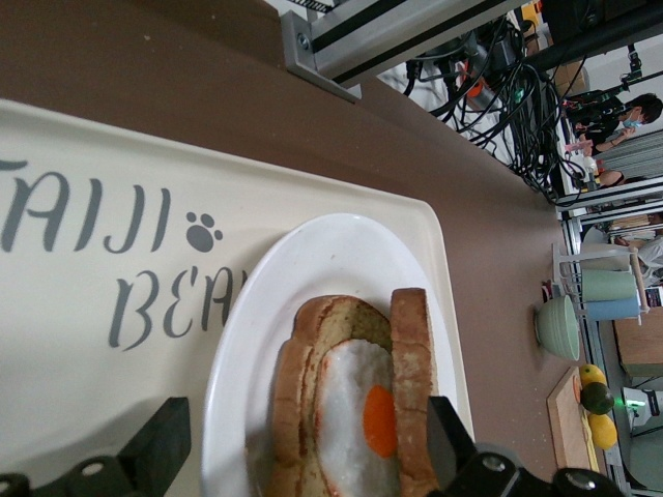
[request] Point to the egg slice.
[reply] 357,414
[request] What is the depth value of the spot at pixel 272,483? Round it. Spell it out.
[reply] eighteen centimetres
